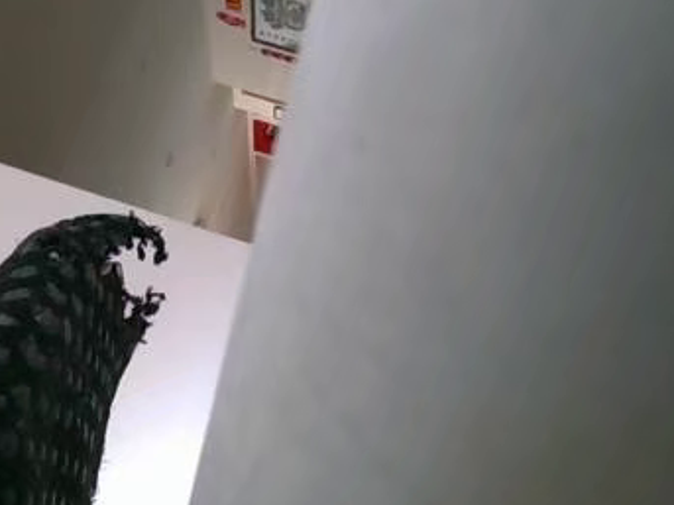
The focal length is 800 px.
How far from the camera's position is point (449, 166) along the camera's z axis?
0.064 meters

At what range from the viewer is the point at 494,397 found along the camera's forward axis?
65mm

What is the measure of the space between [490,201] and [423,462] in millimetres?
23

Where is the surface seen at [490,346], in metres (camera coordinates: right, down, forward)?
(0.012, 0.007, 0.064)

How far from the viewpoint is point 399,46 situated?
0.218 feet

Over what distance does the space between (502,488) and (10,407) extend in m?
0.040

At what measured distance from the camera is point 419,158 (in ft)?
0.214

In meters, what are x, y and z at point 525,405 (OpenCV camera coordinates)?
(0.015, 0.012, 0.064)

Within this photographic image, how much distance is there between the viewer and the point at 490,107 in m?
0.061

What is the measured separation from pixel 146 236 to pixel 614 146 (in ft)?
0.194

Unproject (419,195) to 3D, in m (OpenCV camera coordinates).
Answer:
(0.007, -0.005, 0.066)

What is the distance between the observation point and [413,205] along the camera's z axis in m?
0.066

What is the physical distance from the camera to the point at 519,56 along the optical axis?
0.197 ft

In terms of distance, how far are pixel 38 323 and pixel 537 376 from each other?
0.042 m

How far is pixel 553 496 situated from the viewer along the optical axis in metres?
0.066

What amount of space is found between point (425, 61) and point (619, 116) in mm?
16

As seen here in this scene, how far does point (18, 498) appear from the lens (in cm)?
6.2
